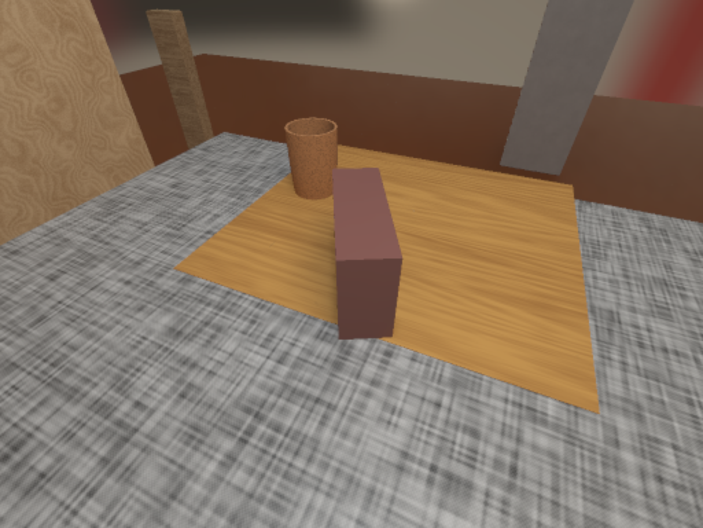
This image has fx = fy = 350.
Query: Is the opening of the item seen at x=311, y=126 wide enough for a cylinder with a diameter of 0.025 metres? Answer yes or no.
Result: yes
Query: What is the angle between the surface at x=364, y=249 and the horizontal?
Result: roughly 0 deg
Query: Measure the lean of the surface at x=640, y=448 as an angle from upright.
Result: roughly 90 deg
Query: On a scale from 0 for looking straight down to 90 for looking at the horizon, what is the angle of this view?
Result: roughly 49 deg
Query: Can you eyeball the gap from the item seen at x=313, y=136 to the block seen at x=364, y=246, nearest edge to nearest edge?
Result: roughly 0.072 metres
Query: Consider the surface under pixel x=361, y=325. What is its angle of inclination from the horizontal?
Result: roughly 90 deg
